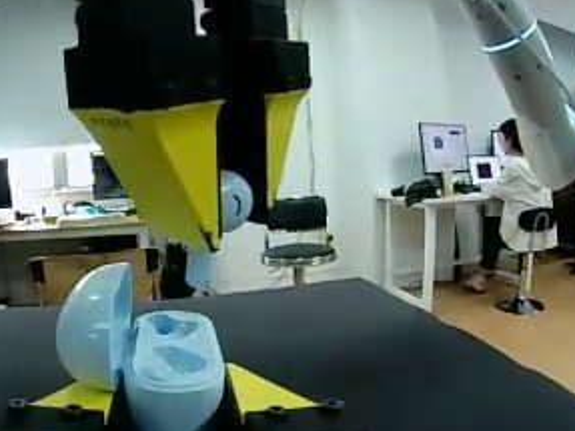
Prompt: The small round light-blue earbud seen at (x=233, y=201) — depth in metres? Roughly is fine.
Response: 0.1 metres.

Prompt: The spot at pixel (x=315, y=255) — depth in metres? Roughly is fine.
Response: 2.0 metres.

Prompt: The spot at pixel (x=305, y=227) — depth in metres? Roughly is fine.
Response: 2.2 metres.

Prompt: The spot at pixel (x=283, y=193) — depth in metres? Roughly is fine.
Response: 3.0 metres.

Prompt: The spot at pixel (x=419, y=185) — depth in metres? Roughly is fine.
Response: 2.5 metres.

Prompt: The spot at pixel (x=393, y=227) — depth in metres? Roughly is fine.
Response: 3.0 metres.

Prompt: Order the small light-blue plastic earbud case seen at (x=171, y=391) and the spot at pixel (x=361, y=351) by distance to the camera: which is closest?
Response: The small light-blue plastic earbud case seen at (x=171, y=391).

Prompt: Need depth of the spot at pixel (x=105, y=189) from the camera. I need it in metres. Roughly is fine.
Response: 2.5 metres.

